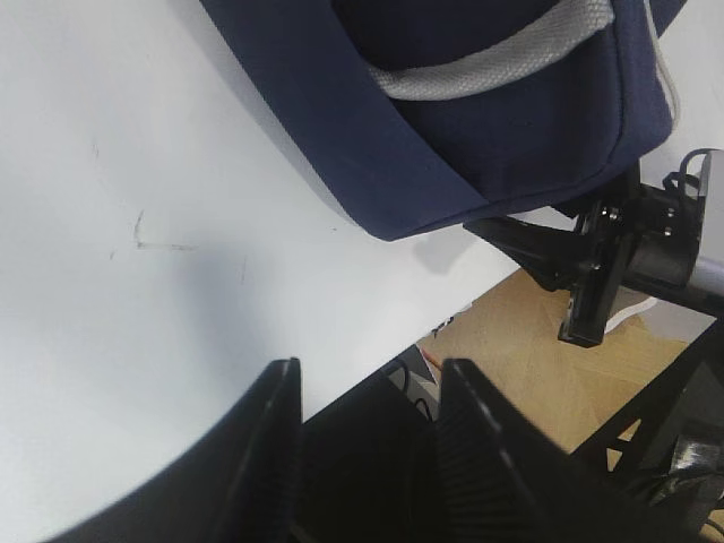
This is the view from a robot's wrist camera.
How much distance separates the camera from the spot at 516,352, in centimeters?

132.8 centimeters

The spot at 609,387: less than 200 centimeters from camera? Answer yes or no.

yes

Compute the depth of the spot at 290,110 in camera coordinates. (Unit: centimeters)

28.6 centimeters

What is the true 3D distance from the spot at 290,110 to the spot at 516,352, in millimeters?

1160 millimeters

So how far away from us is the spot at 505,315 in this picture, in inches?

51.6 inches

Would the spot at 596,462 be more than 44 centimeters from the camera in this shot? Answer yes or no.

yes

